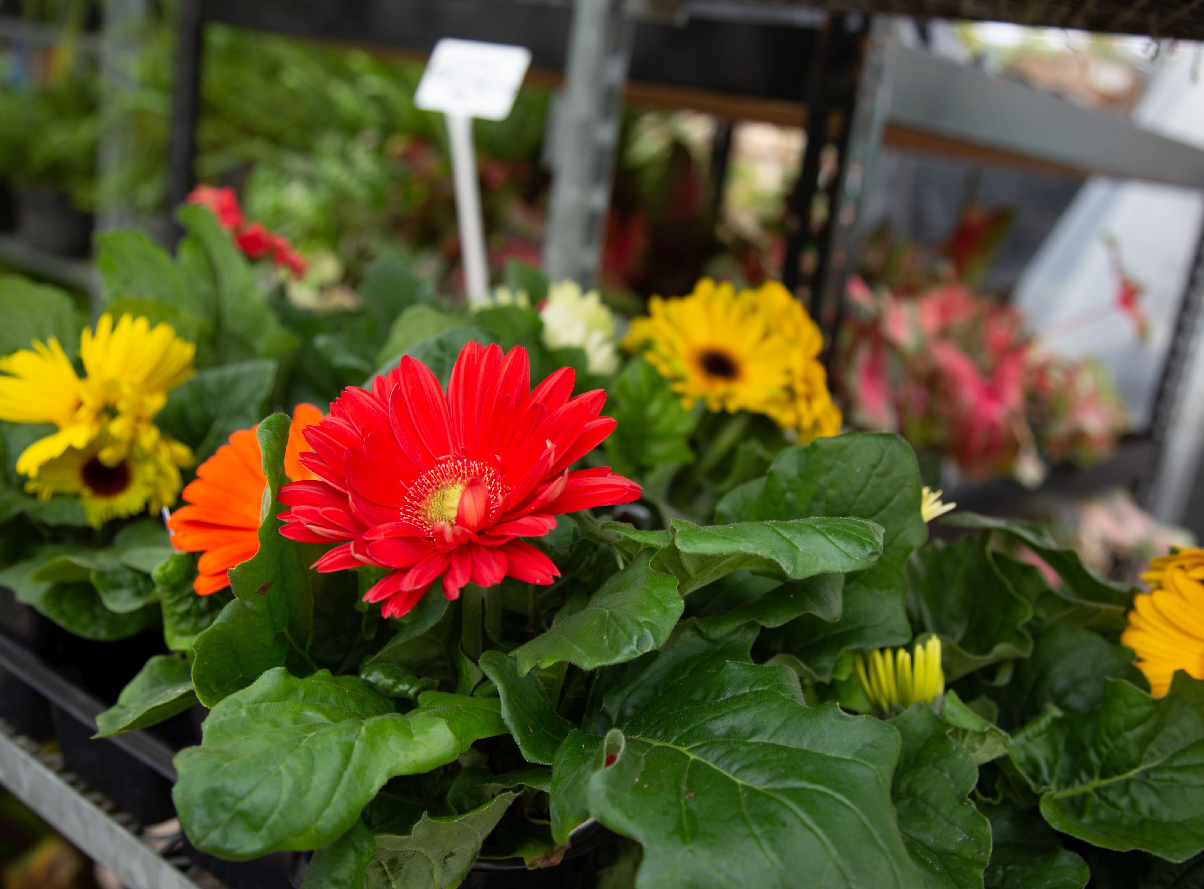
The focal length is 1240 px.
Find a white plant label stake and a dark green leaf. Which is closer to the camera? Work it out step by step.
White plant label stake: pixel (467, 100), depth ≈ 61.2 cm
Dark green leaf: pixel (309, 759), depth ≈ 32.6 cm
Depths: 32.6 < 61.2
Closer to the camera: dark green leaf
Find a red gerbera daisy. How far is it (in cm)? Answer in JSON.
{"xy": [450, 475], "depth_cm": 36.5}
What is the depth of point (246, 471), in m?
0.383
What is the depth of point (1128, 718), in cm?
39.9
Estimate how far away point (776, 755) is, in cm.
33.6
